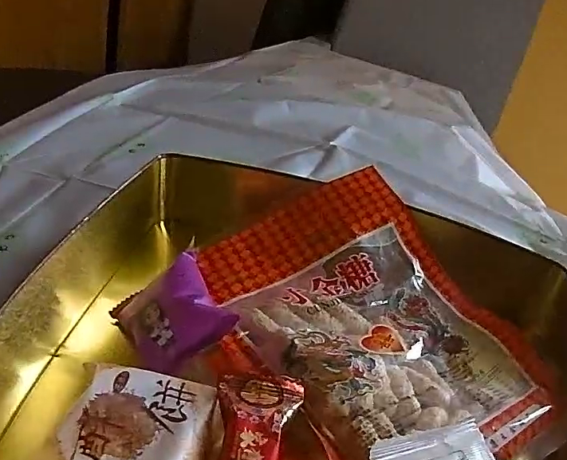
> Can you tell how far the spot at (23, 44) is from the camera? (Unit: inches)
32.4 in.
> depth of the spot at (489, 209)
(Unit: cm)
43.9 cm.
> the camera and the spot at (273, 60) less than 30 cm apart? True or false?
False.
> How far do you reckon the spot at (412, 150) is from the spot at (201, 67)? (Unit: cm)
35.0 cm.
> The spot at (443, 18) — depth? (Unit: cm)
91.5 cm.
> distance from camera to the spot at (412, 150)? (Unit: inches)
20.5 in.
